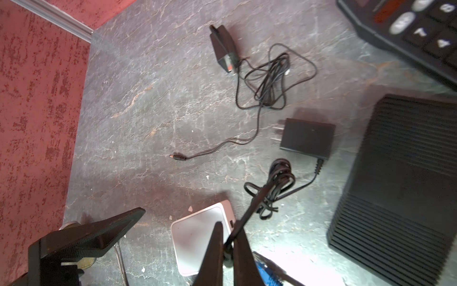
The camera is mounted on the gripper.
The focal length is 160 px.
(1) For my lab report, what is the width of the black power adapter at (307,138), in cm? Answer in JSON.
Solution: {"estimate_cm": 3.4}
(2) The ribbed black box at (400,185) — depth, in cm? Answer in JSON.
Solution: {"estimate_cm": 13.0}
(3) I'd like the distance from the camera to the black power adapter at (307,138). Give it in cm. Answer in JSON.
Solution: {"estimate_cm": 16.8}
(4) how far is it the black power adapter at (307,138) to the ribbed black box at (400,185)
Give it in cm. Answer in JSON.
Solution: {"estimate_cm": 7.7}
